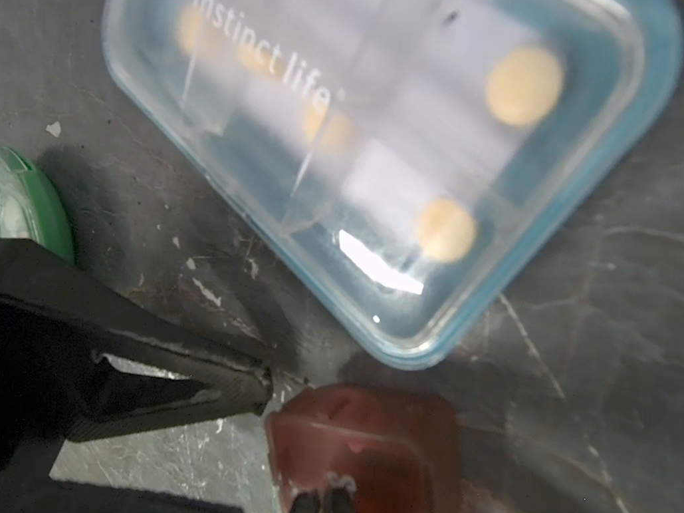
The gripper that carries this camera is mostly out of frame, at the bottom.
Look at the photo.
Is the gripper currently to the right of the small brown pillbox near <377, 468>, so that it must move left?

No.

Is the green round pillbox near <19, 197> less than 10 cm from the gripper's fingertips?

No.

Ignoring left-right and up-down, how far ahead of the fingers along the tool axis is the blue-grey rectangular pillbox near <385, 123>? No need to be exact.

About 3 cm along the axis.

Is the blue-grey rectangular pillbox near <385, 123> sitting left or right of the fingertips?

For the blue-grey rectangular pillbox near <385, 123>, it's right.

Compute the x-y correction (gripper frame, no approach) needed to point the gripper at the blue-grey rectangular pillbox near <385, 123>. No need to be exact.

Move 1 cm right and 7 cm up.

